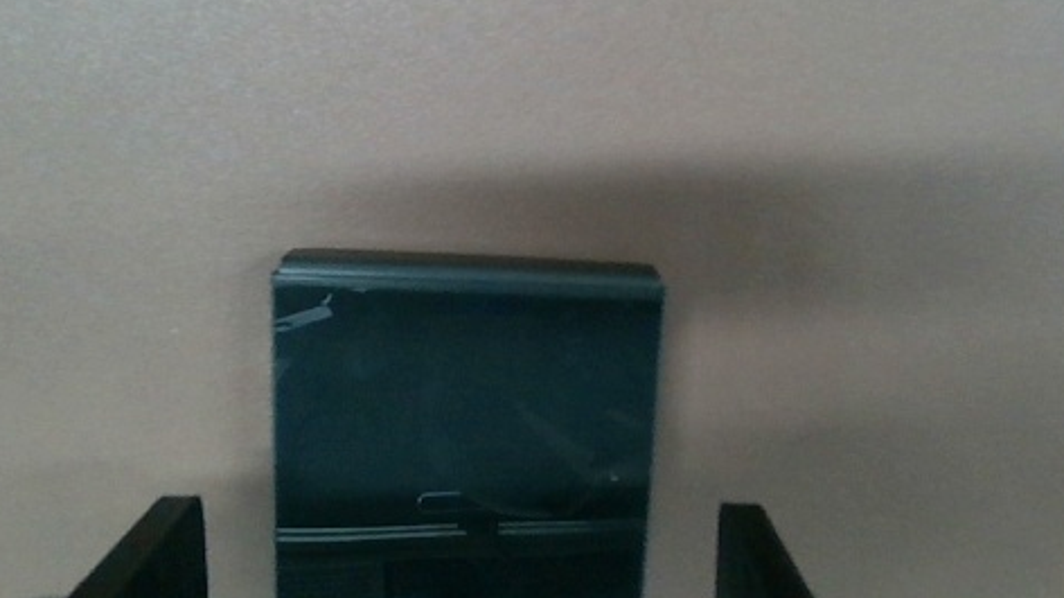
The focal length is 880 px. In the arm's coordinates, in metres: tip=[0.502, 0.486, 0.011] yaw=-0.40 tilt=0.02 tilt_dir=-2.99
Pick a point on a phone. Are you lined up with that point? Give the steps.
Phone: pixel (470, 465)
Where the gripper would land: (469, 519)
Error right in the picture ~ 0.001 m
Error up in the picture ~ 0.010 m
Picture right, in the arm's axes = (cos(yaw), sin(yaw)) = (cos(-0.40), sin(-0.40)) = (0.921, -0.389)
Picture up, in the arm's axes = (-sin(yaw), cos(yaw)) = (0.389, 0.921)
Move = error right * picture right + error up * picture up = 0.001 * (0.921, -0.389) + 0.010 * (0.389, 0.921) = (0.005, 0.009) m
Target = tip + move = (0.502, 0.486) + (0.005, 0.009) = (0.507, 0.495) m
Distance to move = sqrt(0.005**2 + 0.009**2) = 0.010 m
Lined up (within 0.02 m)? 0.010 < 0.02, so yes
